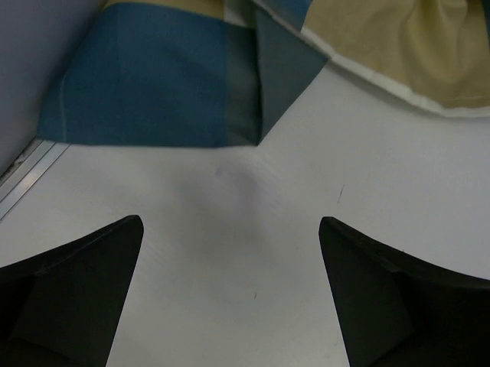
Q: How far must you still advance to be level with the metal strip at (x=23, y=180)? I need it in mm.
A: 69 mm.
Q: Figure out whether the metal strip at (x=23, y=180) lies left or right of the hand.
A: Left.
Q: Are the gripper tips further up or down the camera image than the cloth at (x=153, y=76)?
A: Down.
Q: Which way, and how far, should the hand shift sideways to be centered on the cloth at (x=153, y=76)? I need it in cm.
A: 6 cm to the left.
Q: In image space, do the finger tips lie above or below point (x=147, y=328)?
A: Above.
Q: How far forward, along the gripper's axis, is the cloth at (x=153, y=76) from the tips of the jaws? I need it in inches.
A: 5 in.
